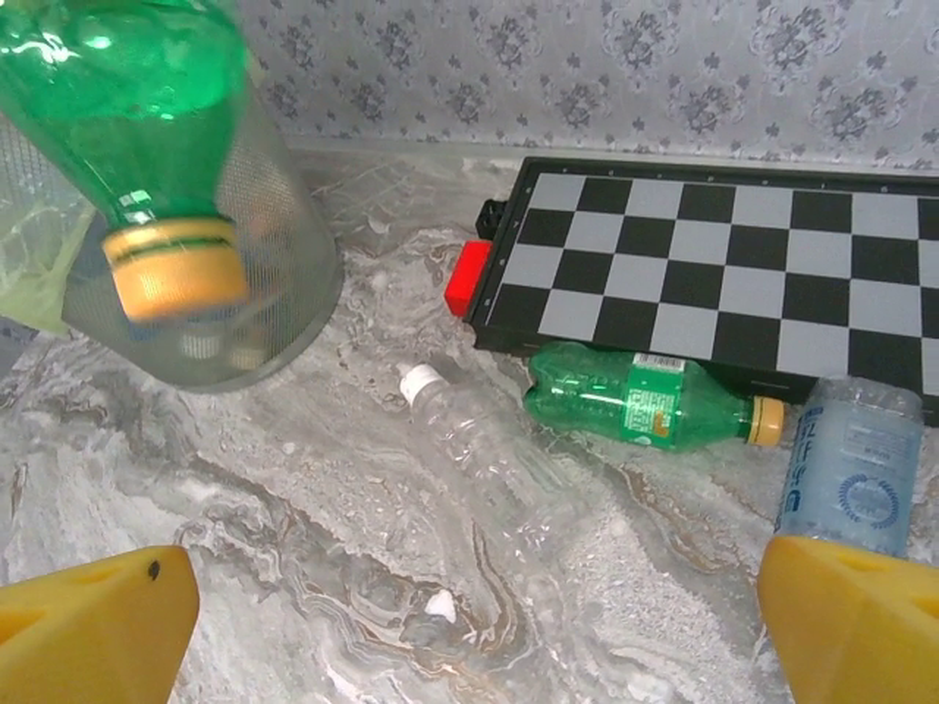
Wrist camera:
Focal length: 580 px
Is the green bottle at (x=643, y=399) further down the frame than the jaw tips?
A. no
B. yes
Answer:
A. no
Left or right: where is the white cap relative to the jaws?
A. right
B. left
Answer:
B. left
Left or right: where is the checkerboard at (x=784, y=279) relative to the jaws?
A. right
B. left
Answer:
A. right
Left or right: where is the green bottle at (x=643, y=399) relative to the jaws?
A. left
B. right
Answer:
B. right
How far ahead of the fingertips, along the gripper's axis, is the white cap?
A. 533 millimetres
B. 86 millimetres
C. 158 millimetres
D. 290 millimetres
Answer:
D. 290 millimetres
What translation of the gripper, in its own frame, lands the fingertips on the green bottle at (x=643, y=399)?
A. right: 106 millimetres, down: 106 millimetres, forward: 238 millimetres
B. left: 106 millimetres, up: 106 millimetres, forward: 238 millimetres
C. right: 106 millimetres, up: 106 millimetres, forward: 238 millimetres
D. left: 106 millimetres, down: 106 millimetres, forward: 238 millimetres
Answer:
A. right: 106 millimetres, down: 106 millimetres, forward: 238 millimetres
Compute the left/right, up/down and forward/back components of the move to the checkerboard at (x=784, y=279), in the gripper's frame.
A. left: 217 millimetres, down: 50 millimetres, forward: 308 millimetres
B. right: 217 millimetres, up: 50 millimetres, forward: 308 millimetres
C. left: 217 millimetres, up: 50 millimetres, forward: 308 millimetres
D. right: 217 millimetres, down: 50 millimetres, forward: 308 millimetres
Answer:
D. right: 217 millimetres, down: 50 millimetres, forward: 308 millimetres
